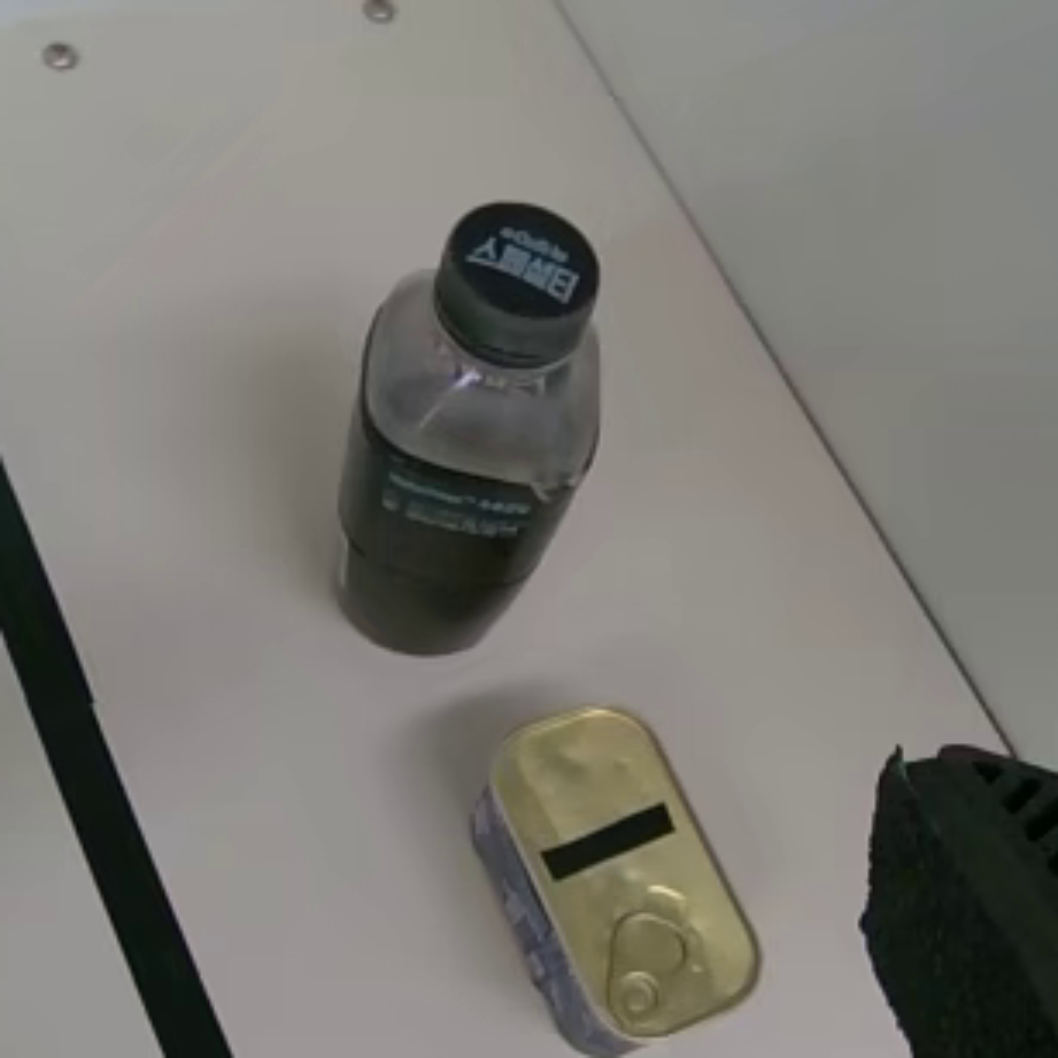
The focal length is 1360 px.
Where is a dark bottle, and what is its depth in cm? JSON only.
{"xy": [463, 446], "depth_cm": 35.9}
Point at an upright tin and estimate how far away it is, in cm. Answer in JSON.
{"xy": [611, 877], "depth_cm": 40.2}
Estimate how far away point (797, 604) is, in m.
0.512
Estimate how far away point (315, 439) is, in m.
0.494
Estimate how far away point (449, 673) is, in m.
0.467
